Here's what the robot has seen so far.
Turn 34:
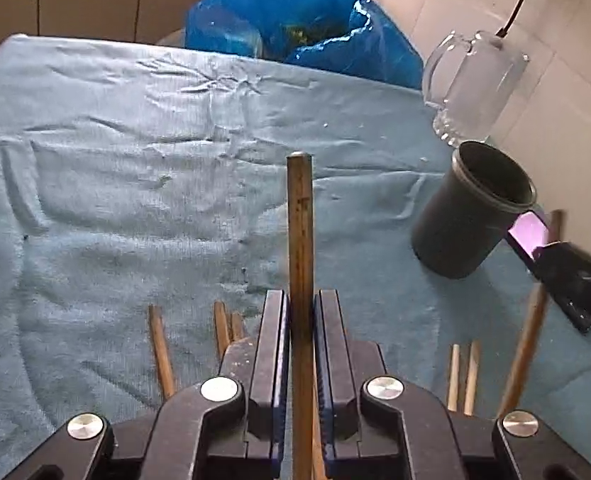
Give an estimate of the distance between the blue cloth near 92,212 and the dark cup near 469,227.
12.0in
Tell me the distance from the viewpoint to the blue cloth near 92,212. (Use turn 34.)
12.6in
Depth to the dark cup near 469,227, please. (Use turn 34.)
13.4in
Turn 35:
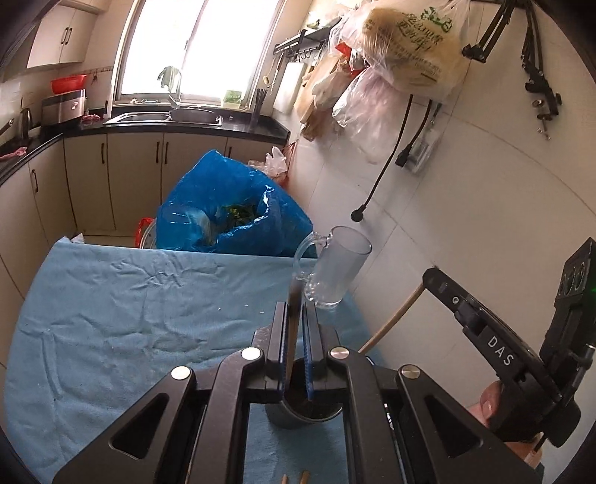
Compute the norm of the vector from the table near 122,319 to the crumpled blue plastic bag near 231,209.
20.1in
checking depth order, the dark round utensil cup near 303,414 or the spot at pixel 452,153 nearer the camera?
the dark round utensil cup near 303,414
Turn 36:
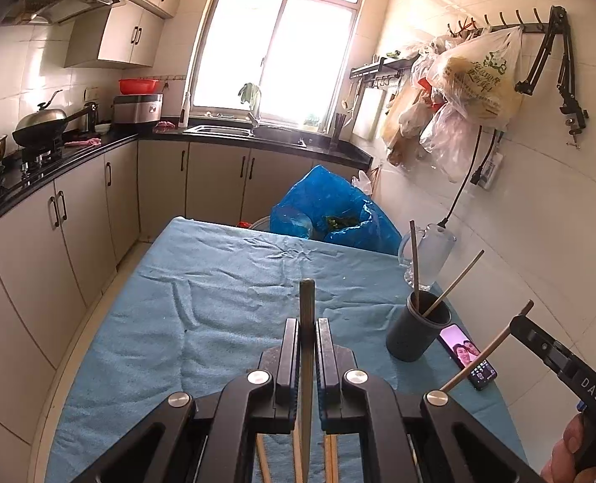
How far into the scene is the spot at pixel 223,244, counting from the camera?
22.1in
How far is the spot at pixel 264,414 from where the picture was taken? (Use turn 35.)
10.1in
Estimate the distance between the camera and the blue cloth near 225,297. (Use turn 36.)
16.8in
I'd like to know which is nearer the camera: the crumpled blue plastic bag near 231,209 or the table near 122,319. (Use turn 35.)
the table
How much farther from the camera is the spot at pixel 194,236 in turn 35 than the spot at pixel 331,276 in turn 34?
10.6in
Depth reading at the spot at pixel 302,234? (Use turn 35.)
27.3in
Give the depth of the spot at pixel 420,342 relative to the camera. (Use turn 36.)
14.0in
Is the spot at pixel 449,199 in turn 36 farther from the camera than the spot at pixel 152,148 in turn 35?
no
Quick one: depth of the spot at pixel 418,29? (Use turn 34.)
37.8in
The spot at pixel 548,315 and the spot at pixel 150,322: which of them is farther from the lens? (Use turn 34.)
the spot at pixel 548,315
